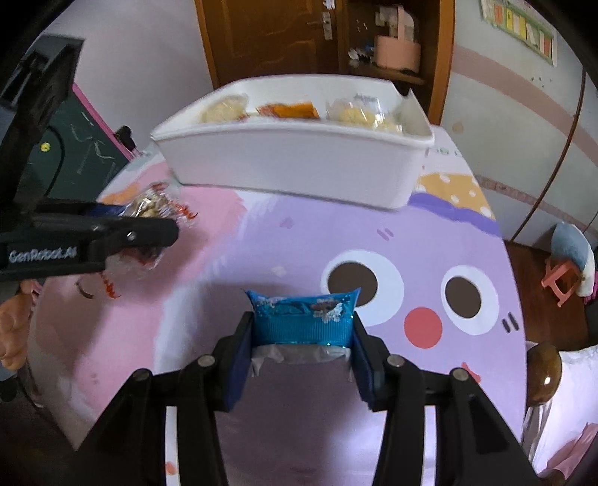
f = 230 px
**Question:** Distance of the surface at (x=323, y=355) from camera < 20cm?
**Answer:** Yes.

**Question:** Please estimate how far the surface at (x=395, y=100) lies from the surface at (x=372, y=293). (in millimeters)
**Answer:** 330mm.

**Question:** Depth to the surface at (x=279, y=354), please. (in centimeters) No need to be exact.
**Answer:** 9cm.

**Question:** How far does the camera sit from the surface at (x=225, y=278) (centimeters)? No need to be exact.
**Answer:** 19cm.

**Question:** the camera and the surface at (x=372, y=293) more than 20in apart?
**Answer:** No.

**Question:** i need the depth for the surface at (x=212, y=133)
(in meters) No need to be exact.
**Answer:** 0.19m.

